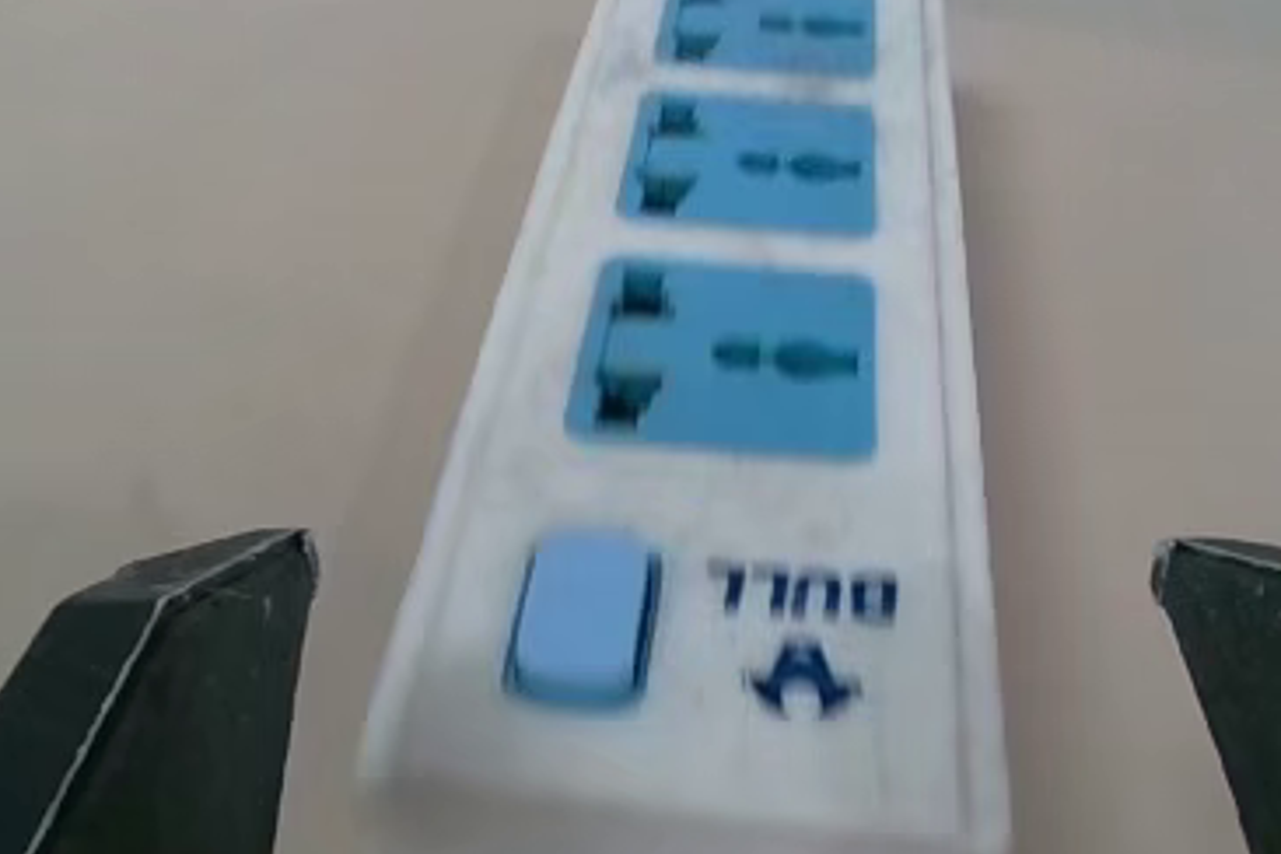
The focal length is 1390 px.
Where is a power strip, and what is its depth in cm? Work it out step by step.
Position in the image: (726, 411)
Opposite edges: (432, 514), (980, 472)
Apparent size = sqrt((980 - 432)^2 + (514 - 472)^2) = 550 px
True size ≈ 5.8 cm
Distance from the camera = focal length * true size / apparent size = 1390 * 5.8 / 550 = 14.7 cm
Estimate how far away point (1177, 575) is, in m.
0.106
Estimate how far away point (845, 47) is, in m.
0.210
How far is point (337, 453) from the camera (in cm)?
19.3
